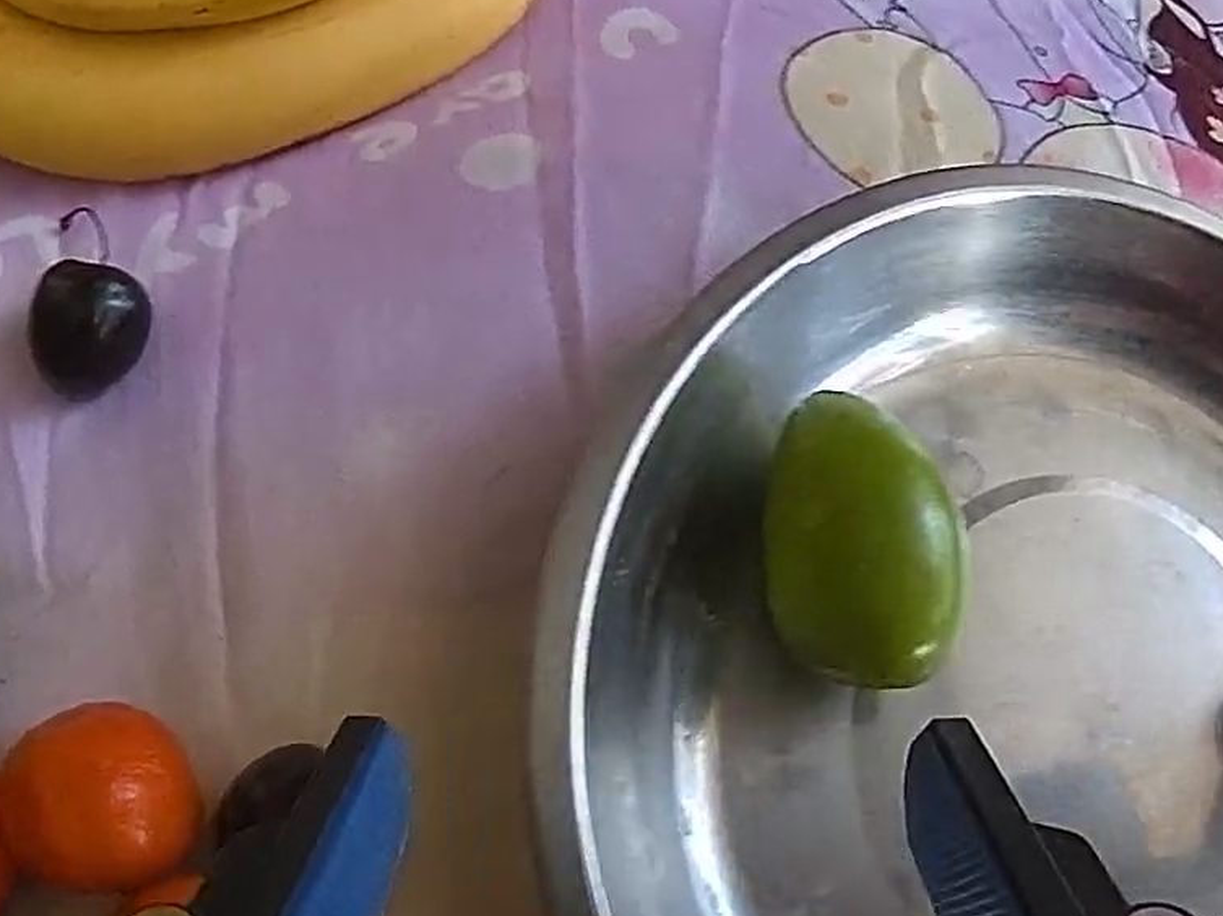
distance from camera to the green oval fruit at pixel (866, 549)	16 cm
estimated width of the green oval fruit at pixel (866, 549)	3 cm
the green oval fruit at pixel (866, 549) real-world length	5 cm
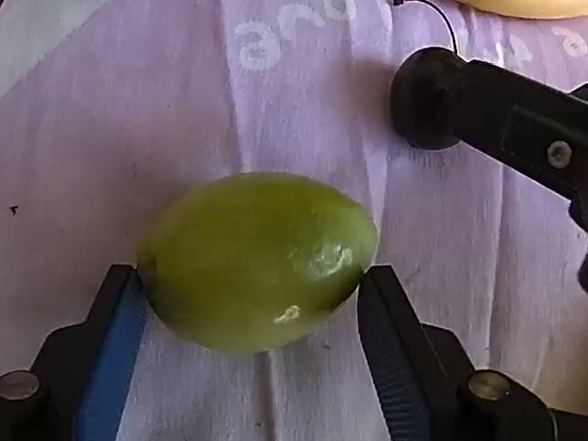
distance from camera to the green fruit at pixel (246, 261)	10 cm
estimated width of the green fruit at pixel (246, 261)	4 cm
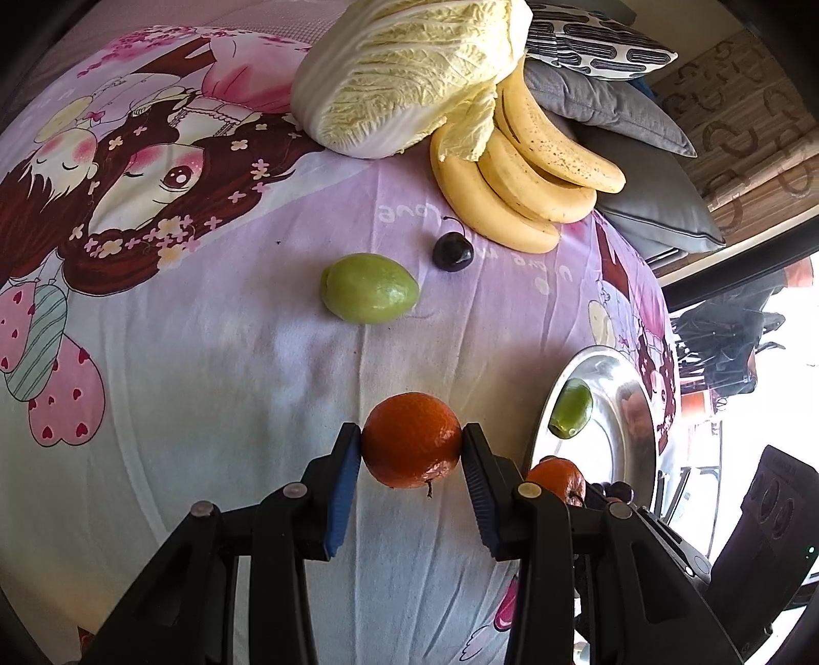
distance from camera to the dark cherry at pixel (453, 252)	21 cm
